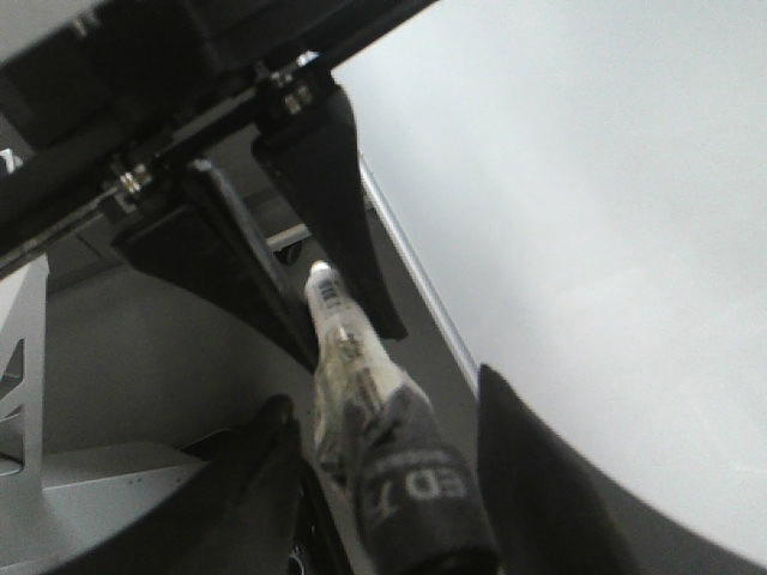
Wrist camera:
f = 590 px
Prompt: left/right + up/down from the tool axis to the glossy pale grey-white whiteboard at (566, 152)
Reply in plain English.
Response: 10.9 centimeters to the right and 1.3 centimeters up in the gripper's frame.

